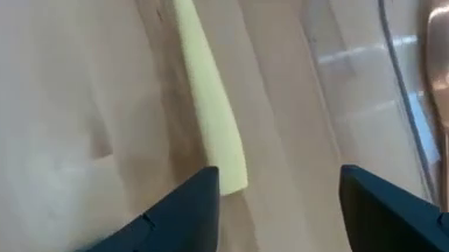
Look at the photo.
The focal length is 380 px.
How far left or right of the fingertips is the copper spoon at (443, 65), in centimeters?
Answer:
Looks like 10.9 cm right.
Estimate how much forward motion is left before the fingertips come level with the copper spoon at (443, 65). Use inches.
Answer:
Something like 5.4 in.
